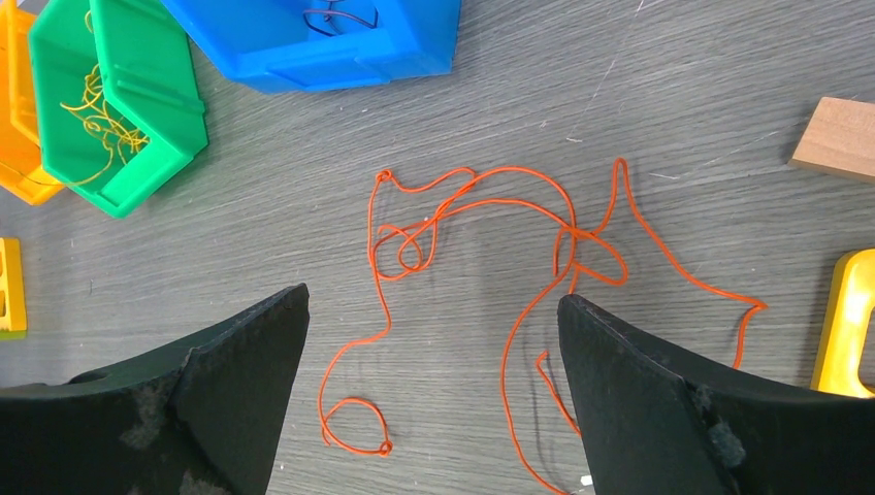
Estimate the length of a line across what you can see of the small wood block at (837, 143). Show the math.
Physical size: about 2.7 cm
Endpoints: (831, 173), (846, 100)
Apparent size = sqrt((846 - 831)^2 + (173 - 100)^2) = 75 px
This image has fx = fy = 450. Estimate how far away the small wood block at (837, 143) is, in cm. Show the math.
Distance from the camera = focal length * physical size / apparent size = 450 * 2.7 / 75 = 16.2 cm
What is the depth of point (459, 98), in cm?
26.4
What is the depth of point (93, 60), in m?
0.429
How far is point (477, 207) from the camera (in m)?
0.254
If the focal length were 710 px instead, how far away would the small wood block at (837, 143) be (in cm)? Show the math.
Distance from the camera = focal length * physical size / apparent size = 710 * 2.7 / 75 = 25.6 cm
